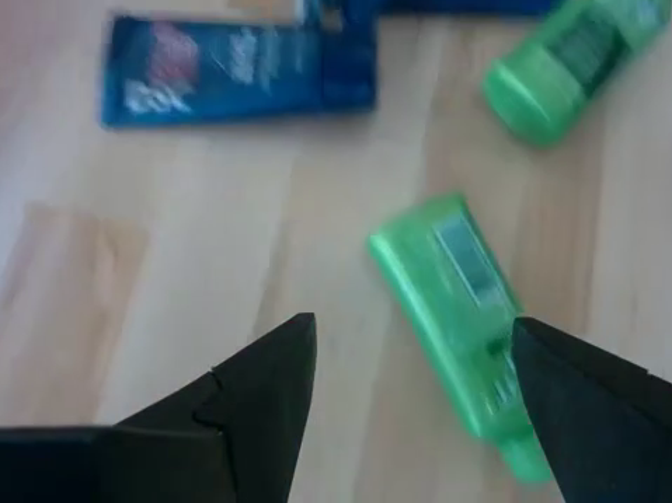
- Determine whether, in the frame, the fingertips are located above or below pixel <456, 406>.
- above
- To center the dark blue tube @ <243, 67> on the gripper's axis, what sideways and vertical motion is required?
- left by 5.6 centimetres / up by 6.3 centimetres
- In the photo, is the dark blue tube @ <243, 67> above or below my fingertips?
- above
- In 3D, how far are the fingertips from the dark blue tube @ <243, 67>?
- 11.1 centimetres
